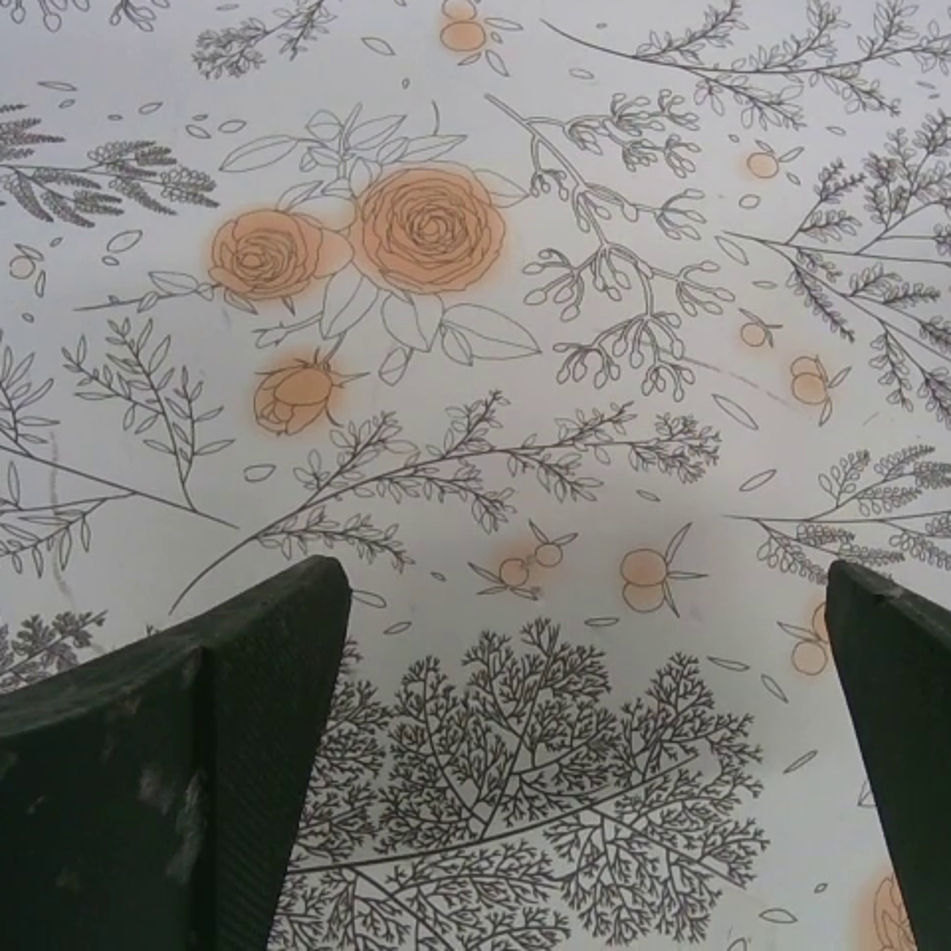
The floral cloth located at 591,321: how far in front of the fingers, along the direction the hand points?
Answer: Approx. 78 millimeters.
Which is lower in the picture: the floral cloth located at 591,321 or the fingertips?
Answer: The fingertips.
